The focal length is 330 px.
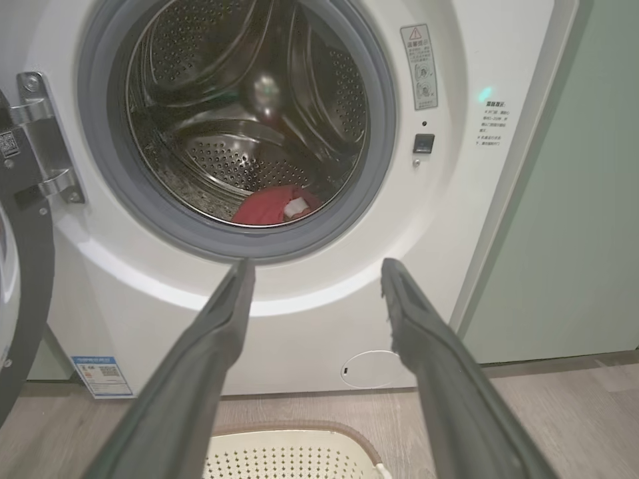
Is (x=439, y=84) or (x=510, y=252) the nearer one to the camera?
(x=439, y=84)

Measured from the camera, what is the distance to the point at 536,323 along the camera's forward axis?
0.537 m

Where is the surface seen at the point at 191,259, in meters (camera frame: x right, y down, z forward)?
(-0.168, 0.027, 0.432)

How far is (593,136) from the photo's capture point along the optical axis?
355 millimetres

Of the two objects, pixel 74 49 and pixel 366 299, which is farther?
pixel 366 299

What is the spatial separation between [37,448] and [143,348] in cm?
28.2

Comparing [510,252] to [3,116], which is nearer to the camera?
[3,116]

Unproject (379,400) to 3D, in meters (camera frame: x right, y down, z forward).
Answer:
(0.112, 0.305, 0.613)

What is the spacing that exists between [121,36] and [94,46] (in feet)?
0.089

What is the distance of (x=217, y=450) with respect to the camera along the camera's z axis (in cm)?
43.1

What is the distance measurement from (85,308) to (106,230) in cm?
13.4

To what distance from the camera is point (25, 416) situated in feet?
1.920

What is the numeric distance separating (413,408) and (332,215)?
1.390ft

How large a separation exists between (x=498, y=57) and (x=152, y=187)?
408 millimetres

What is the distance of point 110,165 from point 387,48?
12.34 inches

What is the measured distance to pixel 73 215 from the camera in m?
0.383

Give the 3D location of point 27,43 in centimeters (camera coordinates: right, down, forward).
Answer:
(-26.5, -17.8, 28.1)

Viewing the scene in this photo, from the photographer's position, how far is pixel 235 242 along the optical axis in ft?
1.447

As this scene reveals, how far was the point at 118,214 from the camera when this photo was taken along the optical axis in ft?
1.264

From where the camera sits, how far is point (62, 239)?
0.384 meters

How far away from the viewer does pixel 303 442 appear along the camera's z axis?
1.413 ft
